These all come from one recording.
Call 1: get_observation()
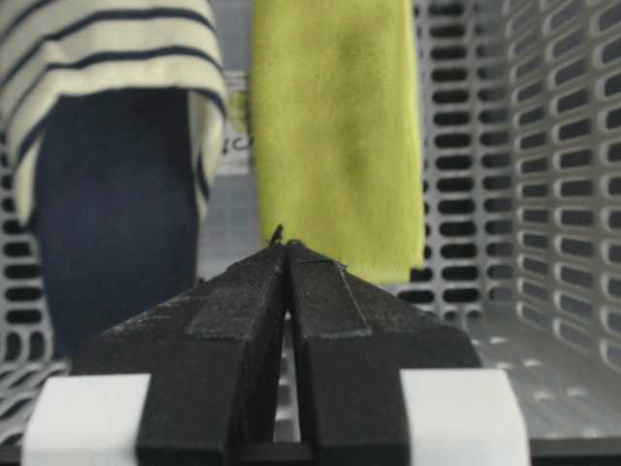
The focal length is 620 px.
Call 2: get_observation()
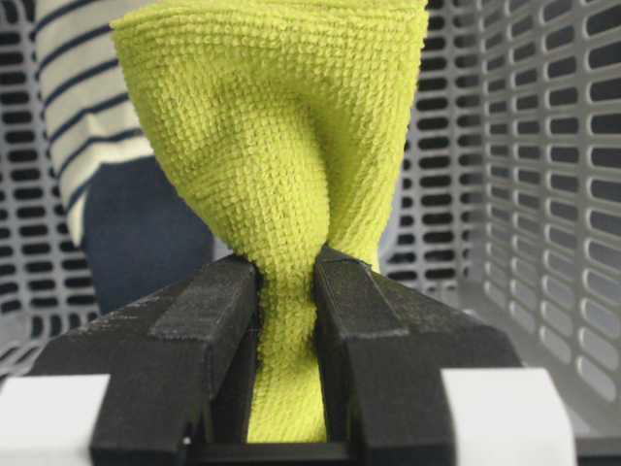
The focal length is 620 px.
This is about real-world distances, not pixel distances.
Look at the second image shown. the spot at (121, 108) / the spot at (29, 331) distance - 22 cm
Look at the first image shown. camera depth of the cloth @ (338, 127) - 29 cm
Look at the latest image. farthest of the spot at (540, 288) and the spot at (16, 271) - The spot at (16, 271)
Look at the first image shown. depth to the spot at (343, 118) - 29 cm
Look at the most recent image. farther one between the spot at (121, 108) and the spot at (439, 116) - The spot at (439, 116)
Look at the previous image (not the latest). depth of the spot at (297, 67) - 29 cm
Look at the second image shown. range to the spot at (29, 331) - 43 cm
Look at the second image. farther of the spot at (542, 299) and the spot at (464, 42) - The spot at (464, 42)
